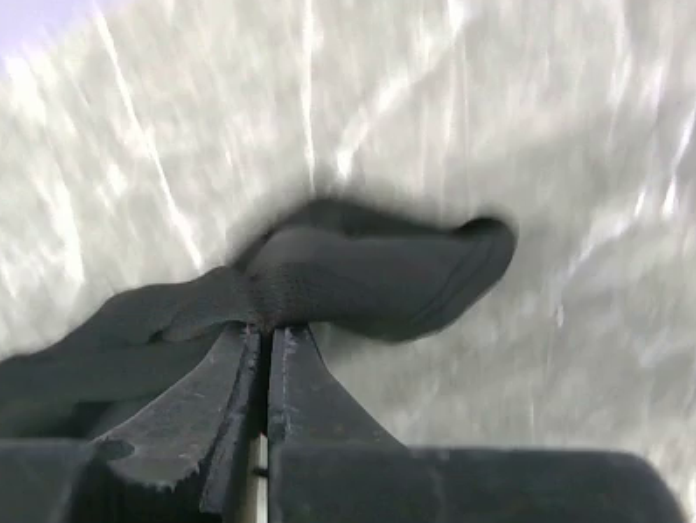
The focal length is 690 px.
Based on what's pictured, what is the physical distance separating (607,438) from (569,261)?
0.345ft

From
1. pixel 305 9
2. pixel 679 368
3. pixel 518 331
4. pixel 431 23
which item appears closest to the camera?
pixel 679 368

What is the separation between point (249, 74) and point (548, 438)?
35.8cm

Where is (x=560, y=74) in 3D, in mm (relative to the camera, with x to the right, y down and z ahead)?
(139, -123, 459)

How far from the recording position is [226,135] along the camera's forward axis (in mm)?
560

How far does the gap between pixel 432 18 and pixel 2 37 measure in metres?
0.445

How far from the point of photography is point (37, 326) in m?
0.603

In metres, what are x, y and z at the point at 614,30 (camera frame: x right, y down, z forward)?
(0.171, -0.149, 0.451)

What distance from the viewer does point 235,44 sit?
57.6cm

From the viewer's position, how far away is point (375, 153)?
502 mm

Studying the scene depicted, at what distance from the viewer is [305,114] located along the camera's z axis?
53.3 centimetres

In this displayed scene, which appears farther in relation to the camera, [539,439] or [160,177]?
[160,177]

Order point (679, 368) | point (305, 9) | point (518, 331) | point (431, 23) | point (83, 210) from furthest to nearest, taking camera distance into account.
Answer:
point (83, 210), point (305, 9), point (431, 23), point (518, 331), point (679, 368)

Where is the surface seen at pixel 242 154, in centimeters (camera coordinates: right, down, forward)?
(-8.6, -8.6, 55.0)

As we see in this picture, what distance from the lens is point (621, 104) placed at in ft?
1.445

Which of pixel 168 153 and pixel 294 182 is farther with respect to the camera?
pixel 168 153

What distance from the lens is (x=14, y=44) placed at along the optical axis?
67.9 cm

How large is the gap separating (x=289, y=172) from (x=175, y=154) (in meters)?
0.116

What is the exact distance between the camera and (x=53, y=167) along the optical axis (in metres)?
0.637

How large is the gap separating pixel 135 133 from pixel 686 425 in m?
0.476

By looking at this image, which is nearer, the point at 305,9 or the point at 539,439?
the point at 539,439

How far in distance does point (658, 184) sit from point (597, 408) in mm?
138

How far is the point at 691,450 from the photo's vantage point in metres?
0.390
